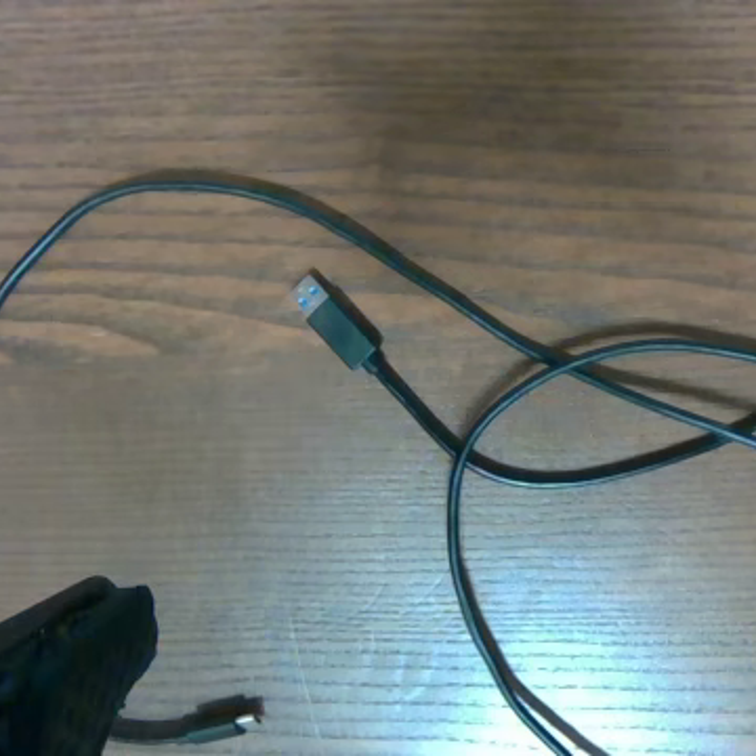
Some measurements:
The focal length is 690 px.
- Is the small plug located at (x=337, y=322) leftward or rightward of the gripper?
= left
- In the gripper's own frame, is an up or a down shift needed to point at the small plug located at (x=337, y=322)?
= down
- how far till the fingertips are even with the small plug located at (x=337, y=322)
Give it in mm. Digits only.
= 178
